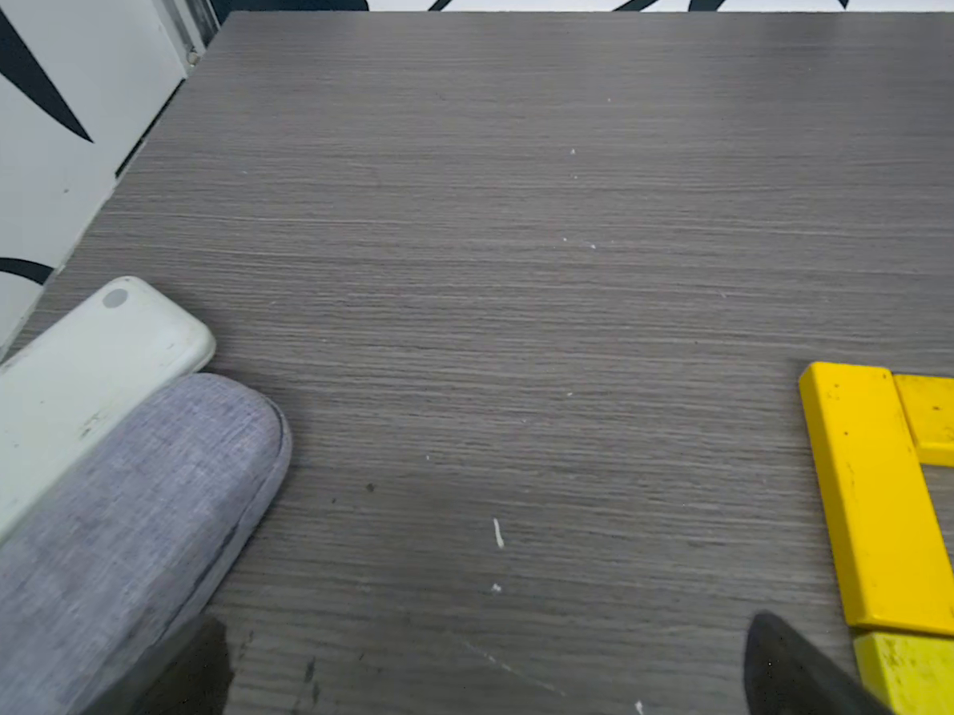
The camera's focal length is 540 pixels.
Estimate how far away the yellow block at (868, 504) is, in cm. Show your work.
Real size ≈ 3.5 cm
Edges: (826, 516), (926, 488)
Apparent size = sqrt((926 - 826)^2 + (516 - 488)^2) = 104 px
Distance from the camera = focal length * real size / apparent size = 540 * 3.5 / 104 = 18.2 cm
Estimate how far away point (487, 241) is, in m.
0.288
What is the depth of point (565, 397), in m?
0.232
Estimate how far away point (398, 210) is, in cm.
30.5
